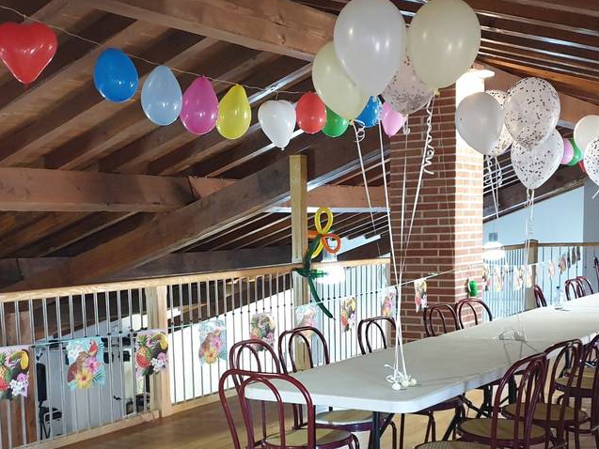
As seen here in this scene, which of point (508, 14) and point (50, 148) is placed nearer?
point (508, 14)

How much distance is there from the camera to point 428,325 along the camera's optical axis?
6660mm

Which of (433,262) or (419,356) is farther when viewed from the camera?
(433,262)

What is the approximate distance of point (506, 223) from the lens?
51.8ft

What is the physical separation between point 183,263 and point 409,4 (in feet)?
22.7

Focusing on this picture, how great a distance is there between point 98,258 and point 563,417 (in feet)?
21.2

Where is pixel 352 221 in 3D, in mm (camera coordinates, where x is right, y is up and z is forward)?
(903, 58, 13088)

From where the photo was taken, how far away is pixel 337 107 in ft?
13.1

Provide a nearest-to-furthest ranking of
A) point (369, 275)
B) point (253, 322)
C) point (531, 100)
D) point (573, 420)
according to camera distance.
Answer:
1. point (573, 420)
2. point (531, 100)
3. point (253, 322)
4. point (369, 275)

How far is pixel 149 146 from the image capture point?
24.9 ft

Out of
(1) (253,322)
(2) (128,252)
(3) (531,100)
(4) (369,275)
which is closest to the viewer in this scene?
(3) (531,100)

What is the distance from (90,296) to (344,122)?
562 centimetres

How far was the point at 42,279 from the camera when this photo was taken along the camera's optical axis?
9.33 metres

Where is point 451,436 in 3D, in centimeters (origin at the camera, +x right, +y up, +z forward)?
(99, -138, 501)

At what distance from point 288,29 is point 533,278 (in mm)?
5579

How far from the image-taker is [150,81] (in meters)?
4.85

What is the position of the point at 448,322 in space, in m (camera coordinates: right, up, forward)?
(1.32, -0.87, 6.82)

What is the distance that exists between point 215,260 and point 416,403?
28.6ft

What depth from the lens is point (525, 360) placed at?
3261 millimetres

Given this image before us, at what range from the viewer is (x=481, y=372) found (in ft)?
12.1

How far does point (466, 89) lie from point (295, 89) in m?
1.97

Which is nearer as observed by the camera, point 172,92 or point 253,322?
point 172,92

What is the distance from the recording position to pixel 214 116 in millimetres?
5220
